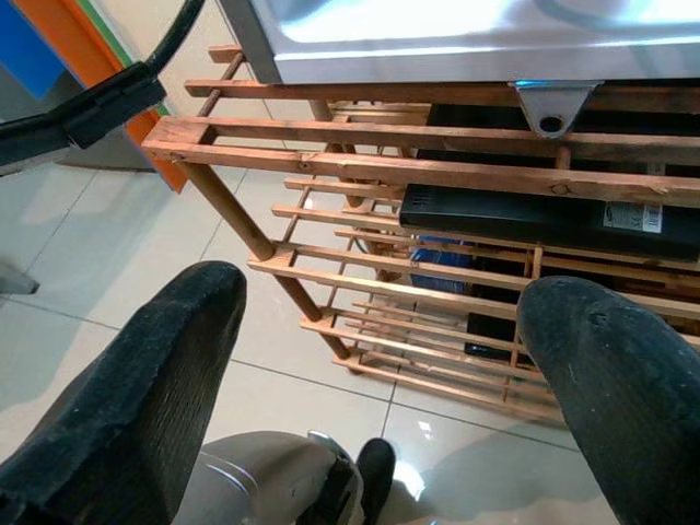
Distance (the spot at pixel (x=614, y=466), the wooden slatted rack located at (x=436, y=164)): 0.20 metres
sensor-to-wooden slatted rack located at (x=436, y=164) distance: 0.25 metres
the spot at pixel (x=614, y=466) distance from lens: 0.07 metres
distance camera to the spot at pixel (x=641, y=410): 0.06 metres
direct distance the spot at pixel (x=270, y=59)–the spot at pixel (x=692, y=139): 0.25 metres
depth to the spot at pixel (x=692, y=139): 0.22 metres
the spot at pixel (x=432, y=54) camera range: 0.25 metres
